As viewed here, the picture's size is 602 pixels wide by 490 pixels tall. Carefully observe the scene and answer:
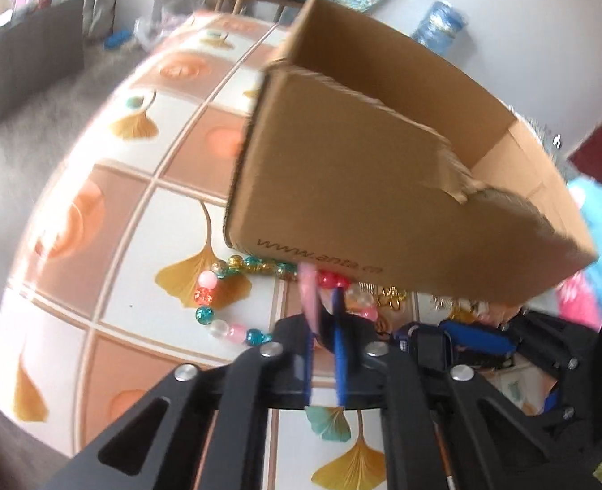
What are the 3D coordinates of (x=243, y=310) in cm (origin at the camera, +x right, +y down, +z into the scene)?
(-3.1, 3.5, 14.5)

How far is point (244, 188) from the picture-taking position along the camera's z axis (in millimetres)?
111

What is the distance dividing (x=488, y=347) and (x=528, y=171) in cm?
23.1

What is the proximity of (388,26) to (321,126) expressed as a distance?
0.757 feet

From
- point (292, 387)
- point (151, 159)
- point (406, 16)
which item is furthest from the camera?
point (406, 16)

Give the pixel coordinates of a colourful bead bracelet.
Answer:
(208, 297)

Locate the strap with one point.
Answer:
[308, 289]

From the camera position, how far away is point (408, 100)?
10.62 inches

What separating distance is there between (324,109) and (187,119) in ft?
0.56

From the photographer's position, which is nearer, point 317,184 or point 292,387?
point 292,387

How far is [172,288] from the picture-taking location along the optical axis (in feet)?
0.44

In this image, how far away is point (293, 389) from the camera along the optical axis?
0.07 meters

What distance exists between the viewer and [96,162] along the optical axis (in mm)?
148

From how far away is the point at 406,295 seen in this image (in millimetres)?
187

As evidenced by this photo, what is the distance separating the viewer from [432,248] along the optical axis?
0.440 feet

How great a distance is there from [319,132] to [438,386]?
0.279 feet

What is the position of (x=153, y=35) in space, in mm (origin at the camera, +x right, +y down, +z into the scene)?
(-730, -963, 877)

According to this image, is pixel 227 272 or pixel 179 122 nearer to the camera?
pixel 227 272

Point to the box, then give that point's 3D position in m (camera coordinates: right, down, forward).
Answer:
(367, 177), at (0.024, -0.025, 0.096)

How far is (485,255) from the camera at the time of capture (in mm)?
137
